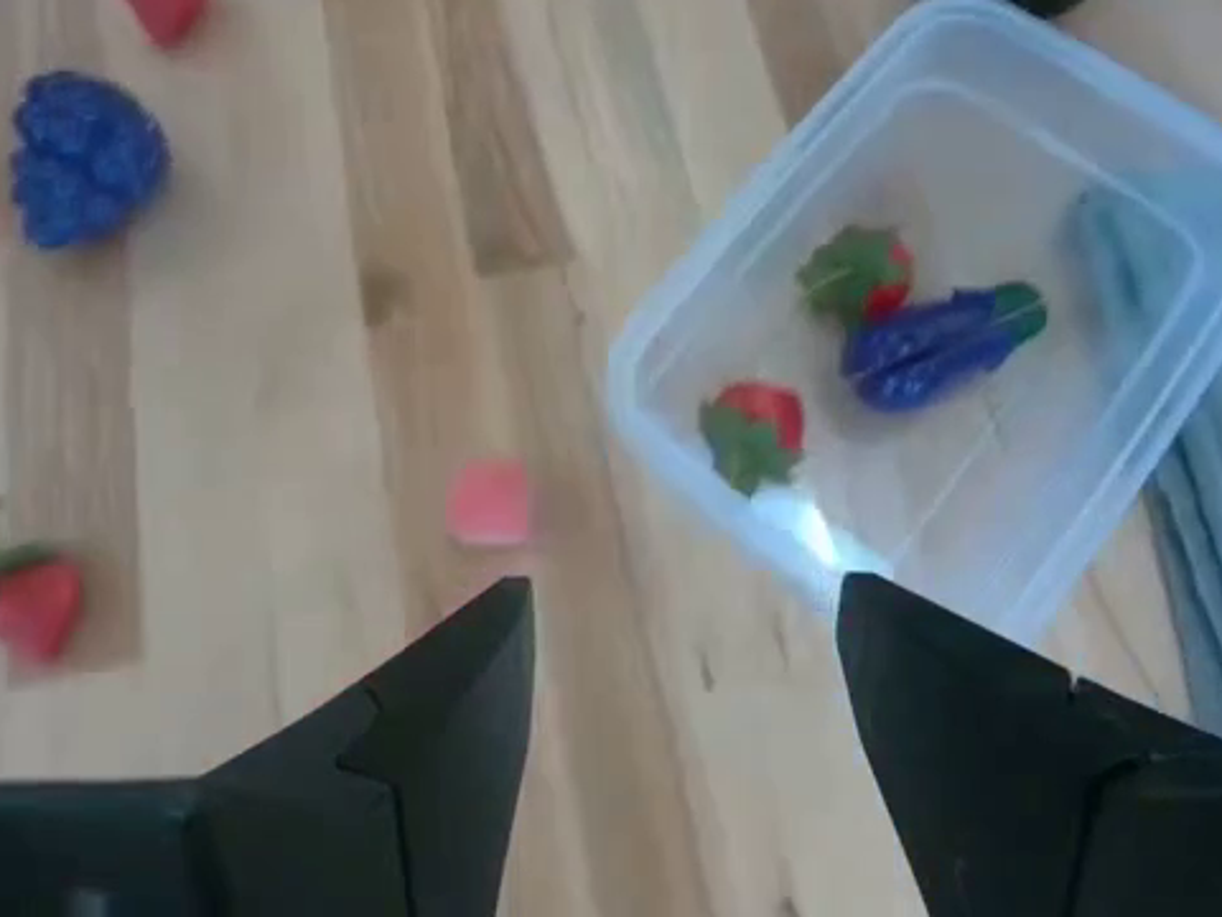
The distance between the camera and the purple eggplant @ (910, 357) comes out to 27.0 cm.
The overall length of the purple eggplant @ (910, 357) works out to 6.8 cm.
In reality, the purple eggplant @ (910, 357) is 2.7 cm wide.
The red toy strawberry @ (752, 421) is at a depth of 27.4 cm.
